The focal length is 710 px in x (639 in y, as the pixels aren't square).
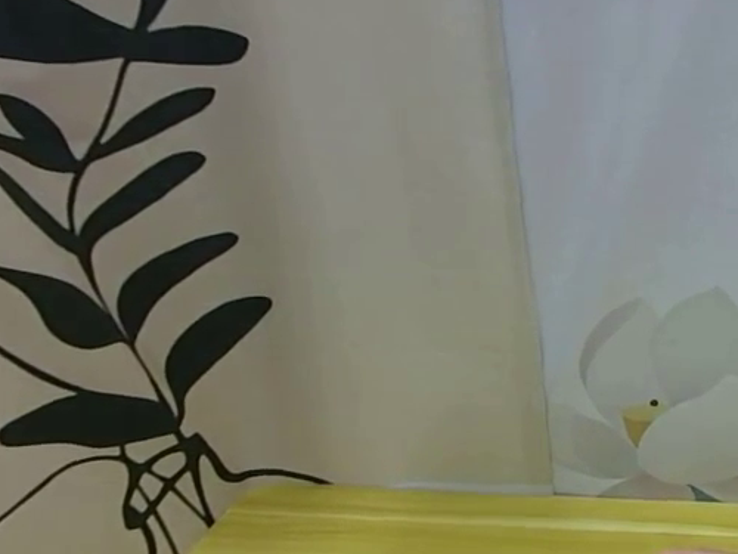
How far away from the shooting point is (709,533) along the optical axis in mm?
717

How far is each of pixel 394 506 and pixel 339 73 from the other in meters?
0.531

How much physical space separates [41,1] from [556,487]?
705 millimetres

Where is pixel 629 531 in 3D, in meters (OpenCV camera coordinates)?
(0.281, 0.320, 0.741)

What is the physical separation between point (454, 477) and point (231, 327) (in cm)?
31.6

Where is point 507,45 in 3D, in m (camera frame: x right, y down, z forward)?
(0.118, -0.225, 0.626)

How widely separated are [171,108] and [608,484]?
24.84 inches

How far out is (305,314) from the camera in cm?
82.0

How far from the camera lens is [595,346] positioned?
0.727 m

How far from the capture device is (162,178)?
30.68 inches

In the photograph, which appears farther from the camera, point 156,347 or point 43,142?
point 156,347

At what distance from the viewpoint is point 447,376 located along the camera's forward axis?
80.0 cm

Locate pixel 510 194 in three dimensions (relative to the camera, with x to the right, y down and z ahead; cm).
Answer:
(12.8, -8.7, 66.6)

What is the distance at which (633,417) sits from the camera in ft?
2.469

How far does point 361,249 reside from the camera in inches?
29.86

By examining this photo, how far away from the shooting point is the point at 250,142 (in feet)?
2.466

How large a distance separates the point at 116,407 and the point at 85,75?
1.059ft

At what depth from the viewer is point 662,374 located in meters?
0.721

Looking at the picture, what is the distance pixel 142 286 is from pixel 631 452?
1.779ft
